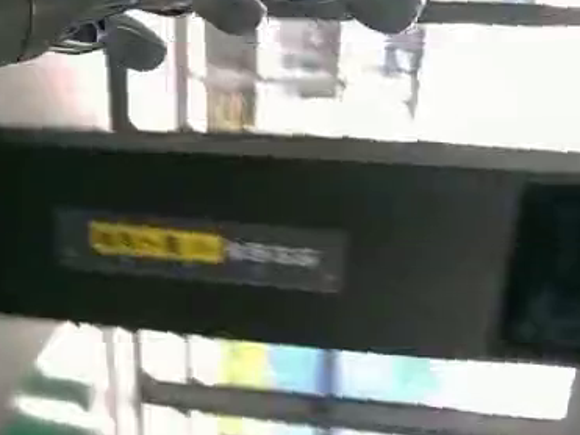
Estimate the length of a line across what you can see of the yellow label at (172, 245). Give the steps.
Actual size ≈ 10.0 cm
Opposite edges: (90, 237), (223, 251)
Size in the image = √((223 - 90)² + (251 - 237)²) = 134 px
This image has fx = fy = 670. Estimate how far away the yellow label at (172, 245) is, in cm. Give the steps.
Distance = focal length × actual size / size in the image = 670 × 10.0 / 134 = 50.0 cm
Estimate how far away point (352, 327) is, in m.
0.481
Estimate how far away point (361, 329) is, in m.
0.481
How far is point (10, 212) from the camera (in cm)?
49.9
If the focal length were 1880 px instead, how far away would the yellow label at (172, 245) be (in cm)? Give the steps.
Distance = focal length × actual size / size in the image = 1880 × 10.0 / 134 = 140.3 cm
